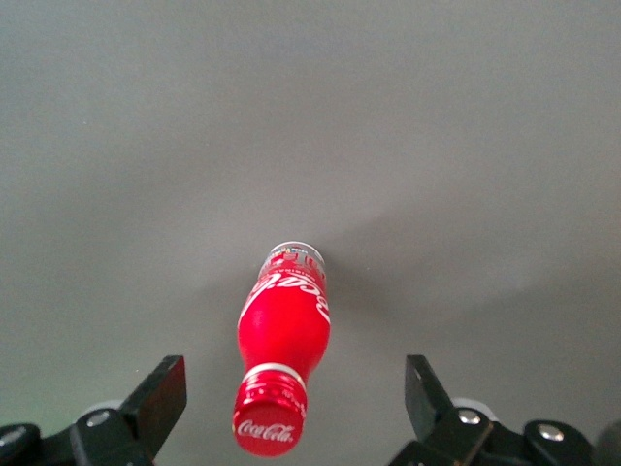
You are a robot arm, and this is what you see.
Question: How far does the hand need to go straight ahead to be even with the bottle?
Answer: ~0.6 inches

Question: What left/right and up/down correction puts the bottle dead ahead of the jaws?
Answer: Left by 0.2 inches, up by 0.2 inches

